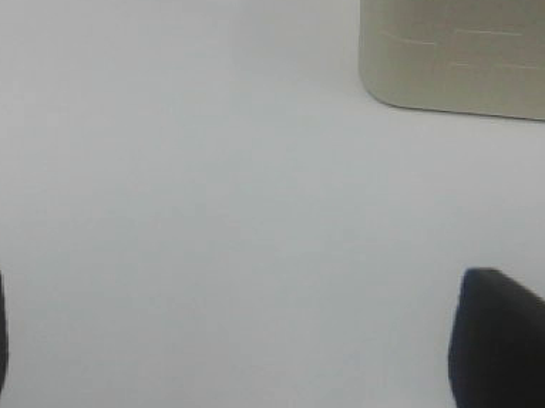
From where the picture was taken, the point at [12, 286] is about 39 centimeters away.
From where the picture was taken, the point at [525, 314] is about 10 centimeters away.
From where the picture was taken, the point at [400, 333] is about 39 centimeters away.
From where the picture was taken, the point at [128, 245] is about 41 centimeters away.
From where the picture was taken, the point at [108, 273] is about 40 centimeters away.
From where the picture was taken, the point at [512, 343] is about 10 centimeters away.
